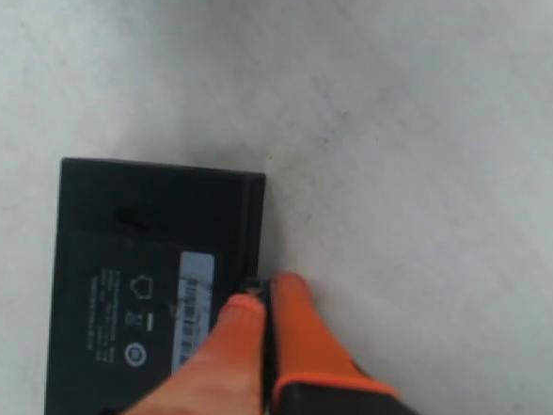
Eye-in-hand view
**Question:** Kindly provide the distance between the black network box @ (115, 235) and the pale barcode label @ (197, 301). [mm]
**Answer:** Around 26 mm.

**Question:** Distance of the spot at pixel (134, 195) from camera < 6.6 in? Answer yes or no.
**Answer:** Yes.

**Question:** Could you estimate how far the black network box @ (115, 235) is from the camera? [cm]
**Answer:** Around 11.2 cm.

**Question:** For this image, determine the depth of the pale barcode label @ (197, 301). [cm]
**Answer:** 10.8 cm.

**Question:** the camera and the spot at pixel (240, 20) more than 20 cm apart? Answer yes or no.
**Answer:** No.

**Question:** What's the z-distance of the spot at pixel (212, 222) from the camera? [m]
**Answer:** 0.107 m.

